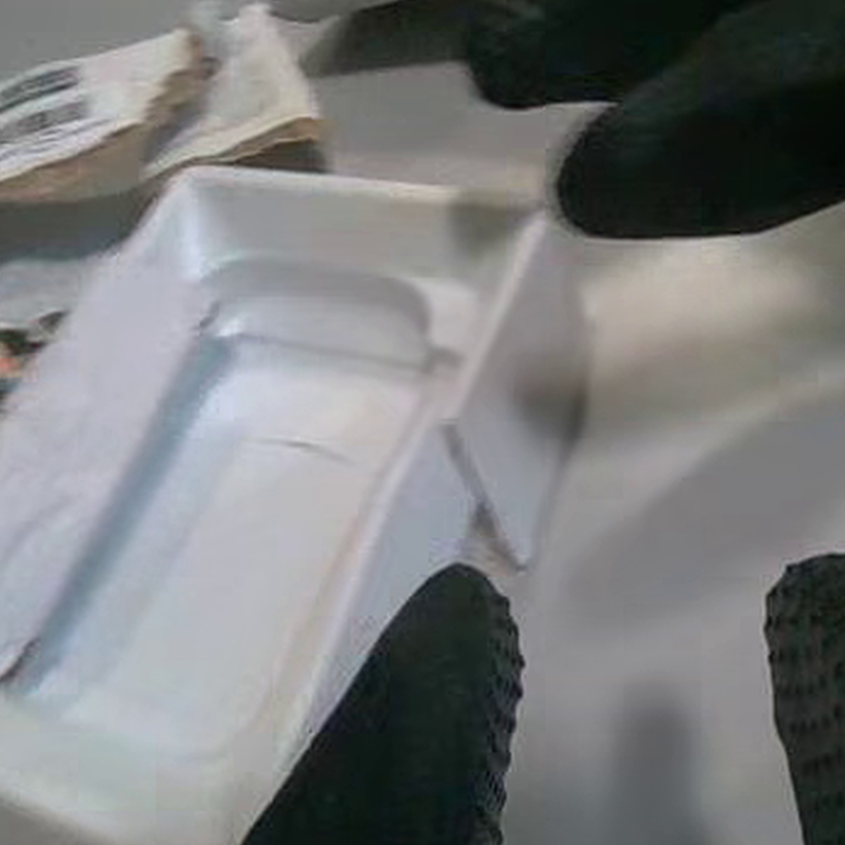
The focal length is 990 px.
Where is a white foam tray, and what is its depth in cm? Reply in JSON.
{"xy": [368, 398], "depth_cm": 22.6}
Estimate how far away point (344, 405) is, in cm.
22.7
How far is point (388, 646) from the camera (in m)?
0.085
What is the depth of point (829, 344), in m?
0.204
